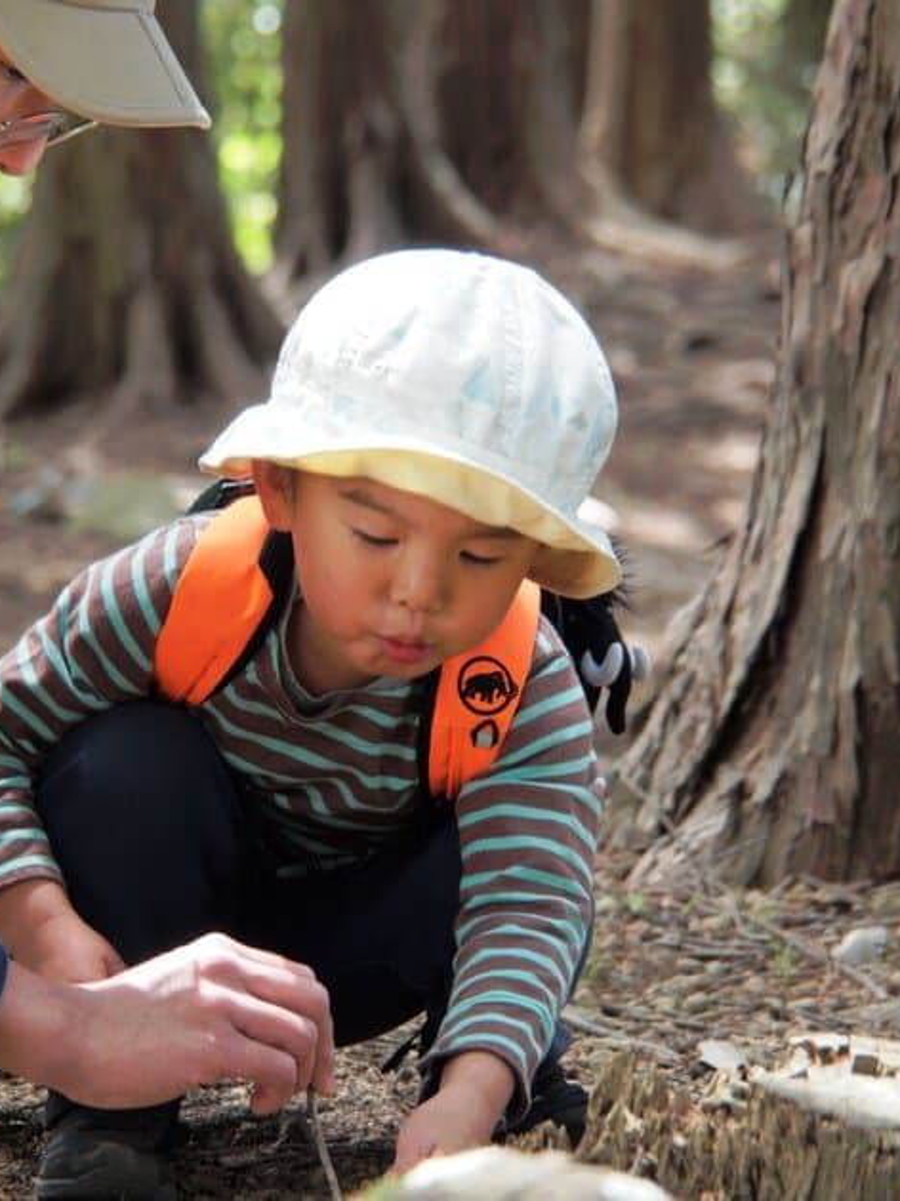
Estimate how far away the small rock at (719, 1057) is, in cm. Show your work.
Edges: (696, 1051), (747, 1059)
True size ≈ 7.0 cm
Size in pixels = √((747 − 696)² + (1059 − 1051)²) = 52 px
Focal length ≈ 2090 px
Distance = focal length × true size ÷ size in pixels = 2090 × 7.0 ÷ 52 = 281.3 cm
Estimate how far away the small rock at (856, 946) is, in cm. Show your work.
Edges: (831, 950), (888, 943)
True size ≈ 9.3 cm
Size in pixels = √((888 − 831)² + (950 − 943)²) = 57 px
Distance = focal length × true size ÷ size in pixels = 2090 × 9.3 ÷ 57 = 341.0 cm
